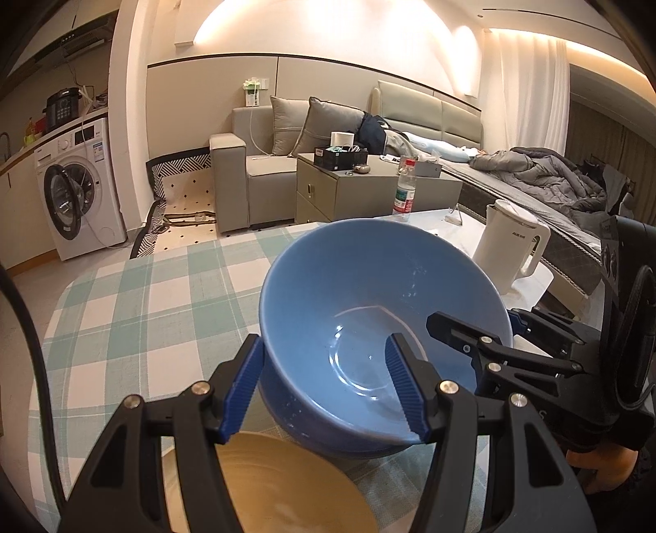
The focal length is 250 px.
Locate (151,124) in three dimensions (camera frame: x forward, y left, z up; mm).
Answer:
(1318, 1333, 1123)

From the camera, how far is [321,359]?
6.90 inches

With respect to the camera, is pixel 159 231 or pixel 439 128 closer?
pixel 159 231

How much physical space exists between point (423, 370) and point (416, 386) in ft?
0.034

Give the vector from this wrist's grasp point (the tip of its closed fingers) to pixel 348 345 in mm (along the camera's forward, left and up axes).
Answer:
(66, -19, -25)

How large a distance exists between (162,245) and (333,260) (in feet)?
4.774

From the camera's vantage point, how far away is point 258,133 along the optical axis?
1634mm

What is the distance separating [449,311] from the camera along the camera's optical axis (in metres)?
0.190

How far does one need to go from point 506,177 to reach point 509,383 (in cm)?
231.3

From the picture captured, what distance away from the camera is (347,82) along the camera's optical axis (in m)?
1.759

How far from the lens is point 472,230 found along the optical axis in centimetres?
90.8

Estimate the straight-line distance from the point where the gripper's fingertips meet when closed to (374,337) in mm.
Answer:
90

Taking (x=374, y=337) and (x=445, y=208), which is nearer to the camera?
(x=374, y=337)

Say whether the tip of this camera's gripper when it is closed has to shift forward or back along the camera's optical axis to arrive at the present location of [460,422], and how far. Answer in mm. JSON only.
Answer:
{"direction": "back", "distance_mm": 73}

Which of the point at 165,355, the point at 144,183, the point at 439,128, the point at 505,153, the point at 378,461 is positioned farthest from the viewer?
the point at 439,128

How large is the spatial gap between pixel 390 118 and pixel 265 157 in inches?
50.02

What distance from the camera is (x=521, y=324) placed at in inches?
5.69

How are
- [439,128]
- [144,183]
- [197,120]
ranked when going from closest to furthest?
[144,183] < [197,120] < [439,128]

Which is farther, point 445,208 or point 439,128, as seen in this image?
point 439,128

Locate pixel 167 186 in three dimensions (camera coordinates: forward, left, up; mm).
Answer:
(1658, 1284, 696)

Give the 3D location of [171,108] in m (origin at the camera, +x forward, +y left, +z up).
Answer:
(1.328, 1.161, 1.232)

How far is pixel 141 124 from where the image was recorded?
1175mm

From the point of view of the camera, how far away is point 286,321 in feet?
0.517

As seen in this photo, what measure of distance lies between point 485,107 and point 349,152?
318.8 cm

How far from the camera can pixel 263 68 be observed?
143.8cm

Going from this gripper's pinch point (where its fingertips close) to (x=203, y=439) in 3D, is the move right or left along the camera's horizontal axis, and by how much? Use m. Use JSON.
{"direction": "left", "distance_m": 0.034}

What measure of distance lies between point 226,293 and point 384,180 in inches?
29.01
